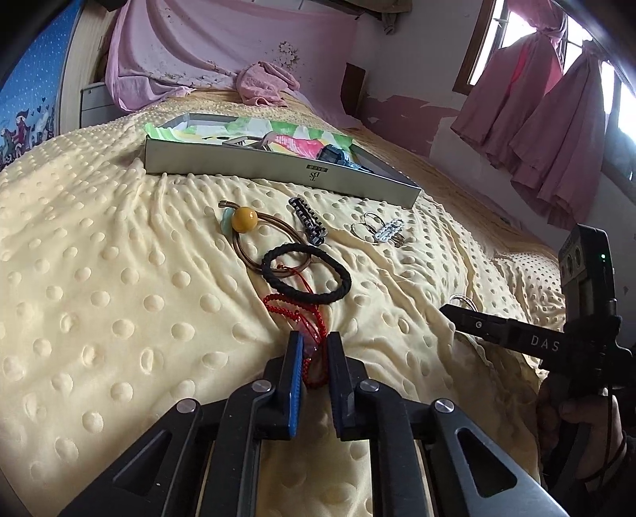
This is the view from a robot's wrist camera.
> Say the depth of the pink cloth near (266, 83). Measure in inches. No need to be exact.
I'd estimate 37in.
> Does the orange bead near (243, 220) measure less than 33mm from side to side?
Yes
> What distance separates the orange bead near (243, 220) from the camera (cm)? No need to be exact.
I'd estimate 15cm.
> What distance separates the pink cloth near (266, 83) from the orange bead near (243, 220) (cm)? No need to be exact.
126cm or so.
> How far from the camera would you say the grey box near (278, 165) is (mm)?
I'd estimate 224mm.
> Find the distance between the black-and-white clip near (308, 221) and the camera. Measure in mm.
It's about 195mm away.
